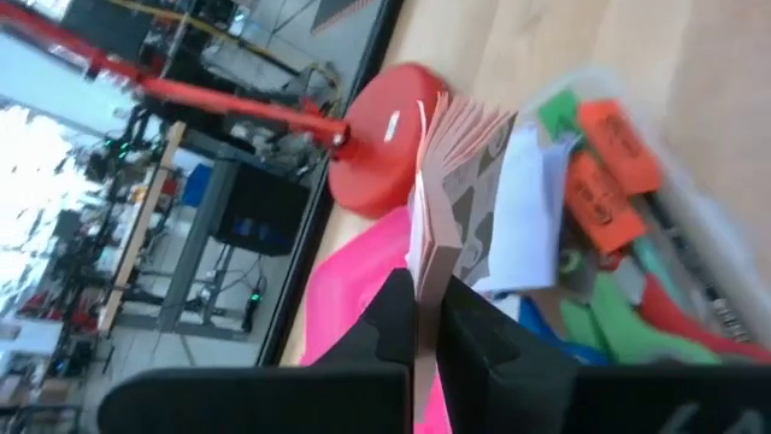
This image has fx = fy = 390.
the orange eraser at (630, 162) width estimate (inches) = 0.7
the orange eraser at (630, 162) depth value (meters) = 0.170
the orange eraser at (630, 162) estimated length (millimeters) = 49
